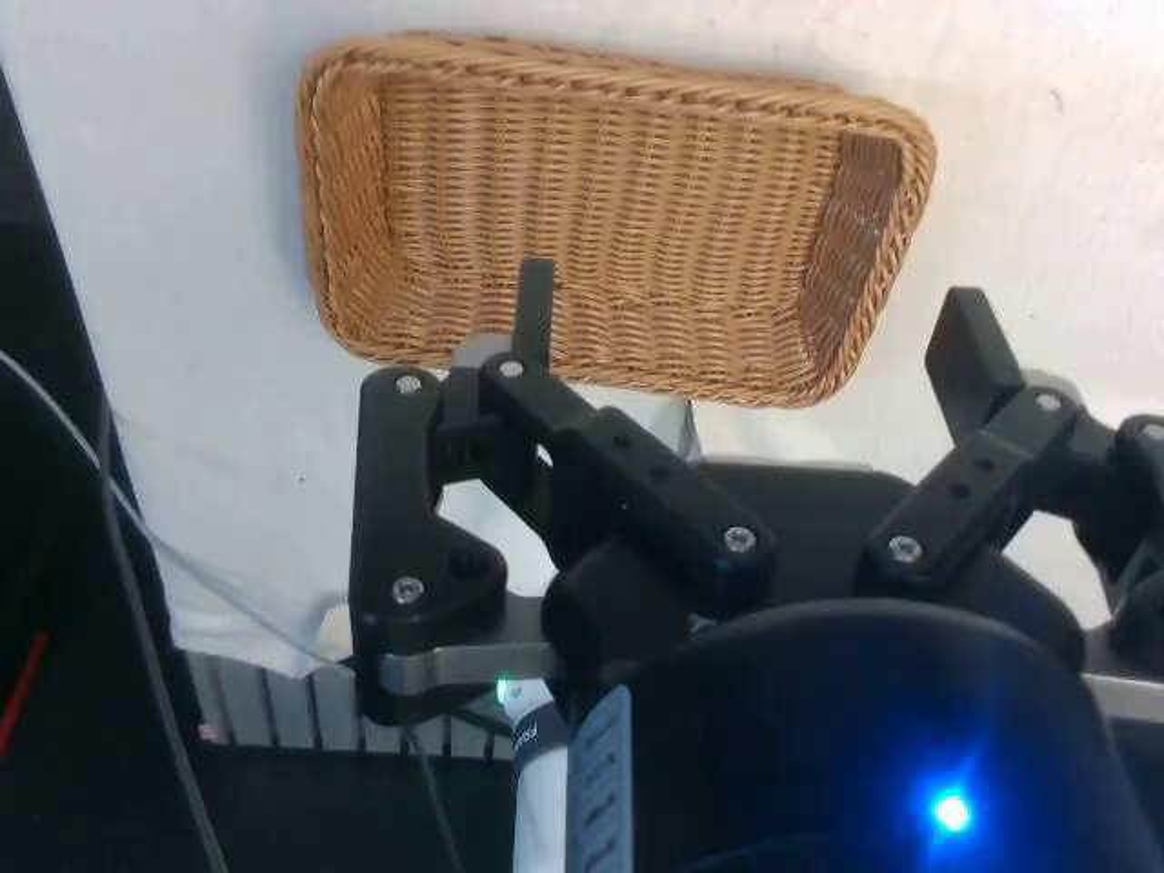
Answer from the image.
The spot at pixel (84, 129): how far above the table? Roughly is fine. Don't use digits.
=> Zero inches
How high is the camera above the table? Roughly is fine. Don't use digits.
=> Twenty-one inches
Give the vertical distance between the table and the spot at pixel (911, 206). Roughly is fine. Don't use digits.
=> Two inches
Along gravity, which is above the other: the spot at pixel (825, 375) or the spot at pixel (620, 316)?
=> The spot at pixel (825, 375)
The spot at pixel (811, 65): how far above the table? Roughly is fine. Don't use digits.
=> Zero inches
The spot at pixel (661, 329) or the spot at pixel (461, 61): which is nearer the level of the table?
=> The spot at pixel (661, 329)
